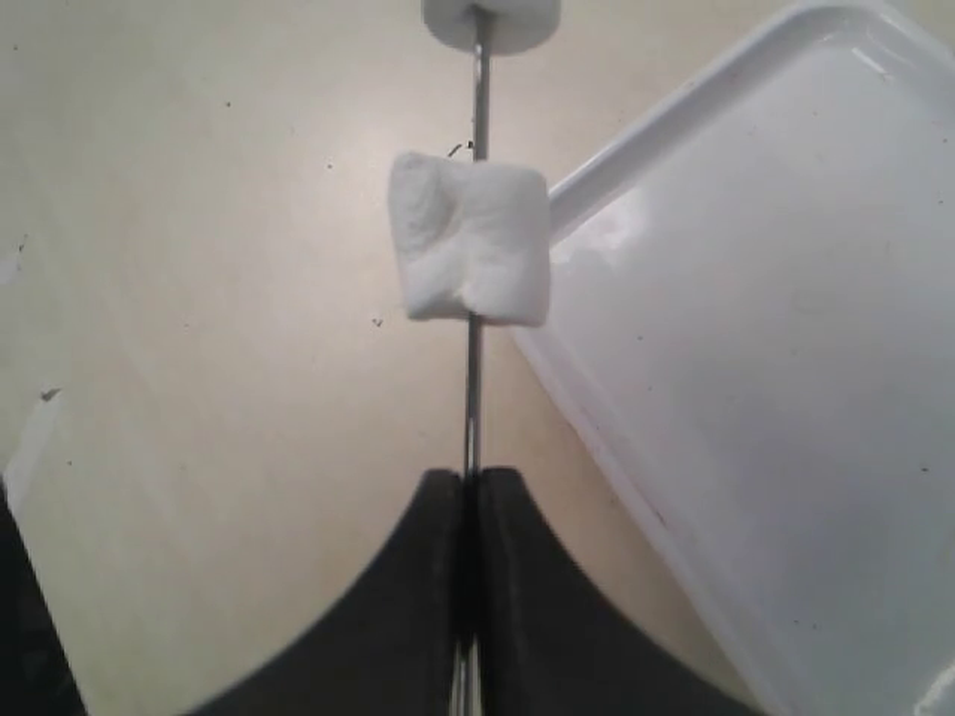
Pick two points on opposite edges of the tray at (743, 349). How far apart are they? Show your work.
Physical size ≈ 23.3 cm
Edges: (735, 49), (735, 663)
Apparent size = 663 − 49 = 614 px
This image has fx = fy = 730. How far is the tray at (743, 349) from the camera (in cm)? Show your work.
Depth = focal length × physical size ÷ apparent size = 730 × 23.3 ÷ 614 = 27.7 cm
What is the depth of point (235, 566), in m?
0.326
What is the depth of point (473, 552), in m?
0.107
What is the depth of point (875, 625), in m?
0.234
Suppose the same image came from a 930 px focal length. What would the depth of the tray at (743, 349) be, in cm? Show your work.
Depth = focal length × physical size ÷ apparent size = 930 × 23.3 ÷ 614 = 35.3 cm
